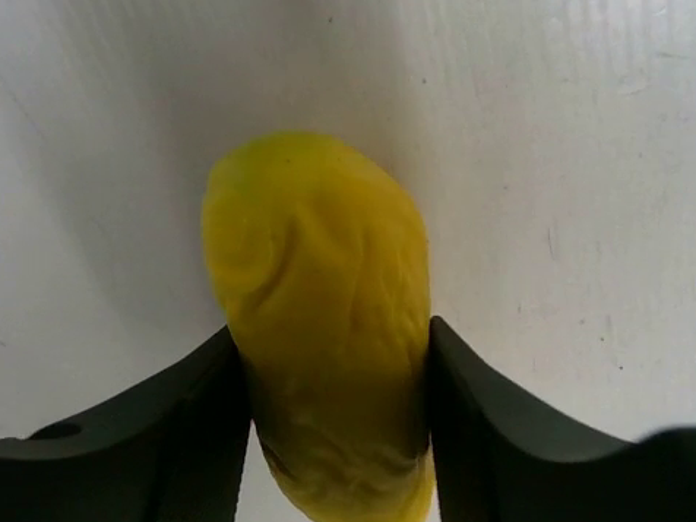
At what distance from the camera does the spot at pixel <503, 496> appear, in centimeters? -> It's roughly 6.6 cm from the lens.
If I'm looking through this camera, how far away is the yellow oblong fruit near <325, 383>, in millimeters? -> Estimated at 118 mm.
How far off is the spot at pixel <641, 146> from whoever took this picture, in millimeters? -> I'd estimate 130 mm.
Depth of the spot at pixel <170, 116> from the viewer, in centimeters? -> 13.5 cm, roughly.
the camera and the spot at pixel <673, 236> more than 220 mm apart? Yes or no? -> No.
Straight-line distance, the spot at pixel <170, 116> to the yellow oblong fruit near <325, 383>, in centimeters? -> Roughly 7.2 cm in a straight line.
